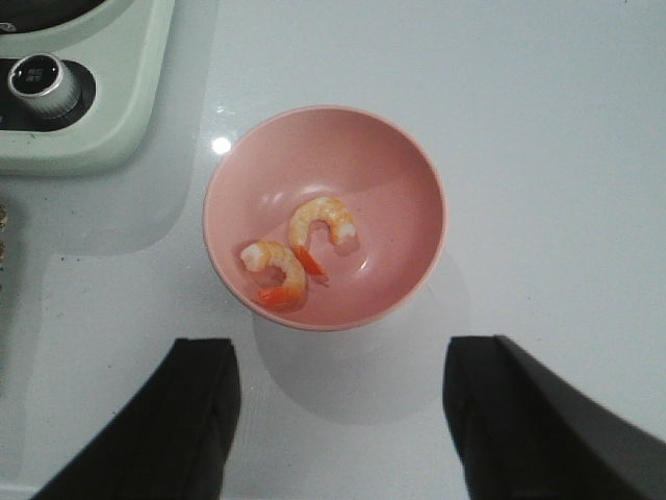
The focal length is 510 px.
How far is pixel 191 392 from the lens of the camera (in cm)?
9.3

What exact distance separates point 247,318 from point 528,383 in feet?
0.83

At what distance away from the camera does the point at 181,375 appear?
9.8cm

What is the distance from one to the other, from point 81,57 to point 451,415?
1.049 ft

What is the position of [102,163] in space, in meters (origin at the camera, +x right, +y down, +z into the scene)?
(-0.141, -0.046, 0.319)

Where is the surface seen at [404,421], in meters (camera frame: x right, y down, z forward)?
(0.044, 0.108, 0.303)

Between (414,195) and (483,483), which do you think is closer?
(483,483)

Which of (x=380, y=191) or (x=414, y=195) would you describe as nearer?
(x=414, y=195)

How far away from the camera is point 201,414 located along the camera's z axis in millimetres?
88

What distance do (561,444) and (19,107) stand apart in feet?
1.11

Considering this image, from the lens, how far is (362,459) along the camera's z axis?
29.7cm

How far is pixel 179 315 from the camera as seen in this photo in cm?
32.9

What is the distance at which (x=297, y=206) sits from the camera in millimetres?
341

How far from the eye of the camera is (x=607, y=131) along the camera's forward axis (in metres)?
0.37

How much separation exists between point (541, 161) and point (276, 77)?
204 millimetres

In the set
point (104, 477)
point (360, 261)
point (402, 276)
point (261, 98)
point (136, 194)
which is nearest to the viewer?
point (104, 477)

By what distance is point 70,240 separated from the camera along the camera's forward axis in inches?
13.69

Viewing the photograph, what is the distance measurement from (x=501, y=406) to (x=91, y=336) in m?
0.30

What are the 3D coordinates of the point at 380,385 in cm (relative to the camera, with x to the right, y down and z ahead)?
(3.1, 9.0, 31.1)

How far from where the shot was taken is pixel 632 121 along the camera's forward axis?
0.37 m

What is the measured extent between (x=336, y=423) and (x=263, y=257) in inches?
4.22

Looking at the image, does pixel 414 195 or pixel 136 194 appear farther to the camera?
pixel 136 194

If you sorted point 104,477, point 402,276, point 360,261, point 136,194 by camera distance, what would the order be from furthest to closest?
point 136,194
point 360,261
point 402,276
point 104,477
